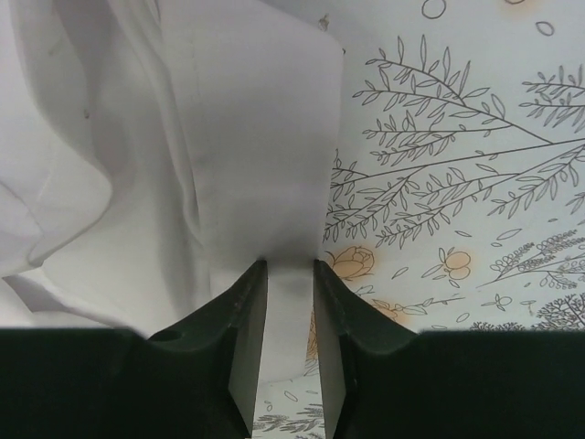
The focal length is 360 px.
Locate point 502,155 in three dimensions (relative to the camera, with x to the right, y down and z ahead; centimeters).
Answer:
(7.3, -2.4, 12.4)

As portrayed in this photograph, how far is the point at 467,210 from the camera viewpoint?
0.137m

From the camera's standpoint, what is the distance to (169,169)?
0.422 feet

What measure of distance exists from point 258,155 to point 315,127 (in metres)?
0.022

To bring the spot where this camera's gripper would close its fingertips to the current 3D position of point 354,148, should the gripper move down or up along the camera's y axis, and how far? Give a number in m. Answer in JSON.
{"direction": "up", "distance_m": 0.045}

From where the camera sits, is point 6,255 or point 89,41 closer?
point 89,41

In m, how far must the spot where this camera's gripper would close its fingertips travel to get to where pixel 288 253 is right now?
0.007

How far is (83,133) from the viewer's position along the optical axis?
121 millimetres

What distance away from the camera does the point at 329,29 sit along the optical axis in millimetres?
103

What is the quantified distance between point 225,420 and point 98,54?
10.8cm

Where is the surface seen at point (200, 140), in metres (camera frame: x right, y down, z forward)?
(-0.031, -0.028, 0.121)

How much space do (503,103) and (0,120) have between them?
16.5cm

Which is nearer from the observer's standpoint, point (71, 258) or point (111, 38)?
point (111, 38)

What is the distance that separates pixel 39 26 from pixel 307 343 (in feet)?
0.546

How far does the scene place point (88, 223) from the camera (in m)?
0.140

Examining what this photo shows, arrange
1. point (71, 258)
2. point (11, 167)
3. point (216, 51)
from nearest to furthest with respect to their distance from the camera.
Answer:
point (216, 51), point (11, 167), point (71, 258)

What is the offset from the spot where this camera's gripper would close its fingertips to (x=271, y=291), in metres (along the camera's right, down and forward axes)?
(-0.008, 0.012, 0.015)

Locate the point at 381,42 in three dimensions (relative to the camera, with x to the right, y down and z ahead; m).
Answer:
(0.026, -0.053, 0.105)

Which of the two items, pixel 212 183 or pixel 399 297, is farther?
pixel 399 297

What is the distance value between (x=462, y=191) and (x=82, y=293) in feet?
0.555

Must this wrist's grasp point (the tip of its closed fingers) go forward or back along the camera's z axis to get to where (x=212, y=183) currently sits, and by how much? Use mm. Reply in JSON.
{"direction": "back", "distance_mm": 18}

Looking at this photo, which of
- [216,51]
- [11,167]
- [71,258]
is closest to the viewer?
[216,51]

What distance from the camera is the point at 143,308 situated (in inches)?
6.76

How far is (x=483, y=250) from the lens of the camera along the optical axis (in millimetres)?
148

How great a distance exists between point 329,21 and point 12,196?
0.422 ft

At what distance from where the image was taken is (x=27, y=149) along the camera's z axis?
0.123m

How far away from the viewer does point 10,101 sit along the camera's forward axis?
115 millimetres
